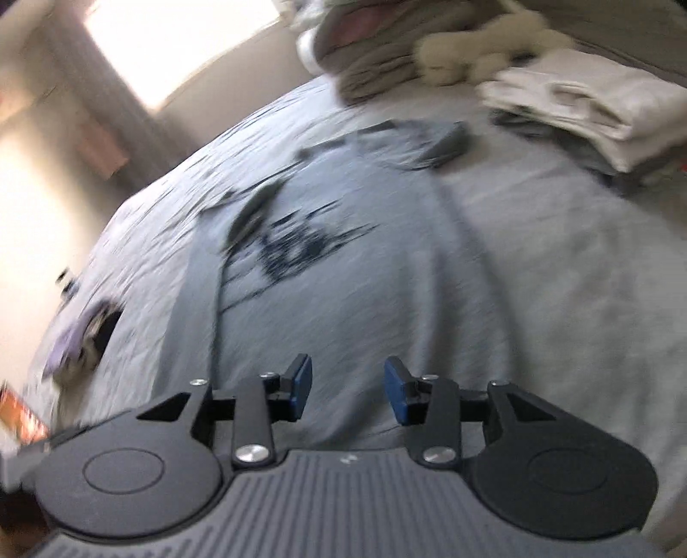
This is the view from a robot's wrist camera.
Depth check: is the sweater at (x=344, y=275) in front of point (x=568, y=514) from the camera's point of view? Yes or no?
No
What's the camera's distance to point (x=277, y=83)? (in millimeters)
Its depth is about 2116 mm.
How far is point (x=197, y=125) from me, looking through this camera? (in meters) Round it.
2.21 m or so.
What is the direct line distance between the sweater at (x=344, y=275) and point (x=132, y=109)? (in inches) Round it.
That's roughly 109 in.
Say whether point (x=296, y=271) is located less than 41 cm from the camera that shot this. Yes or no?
Yes
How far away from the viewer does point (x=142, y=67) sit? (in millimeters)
Somewhere near 1798 mm.
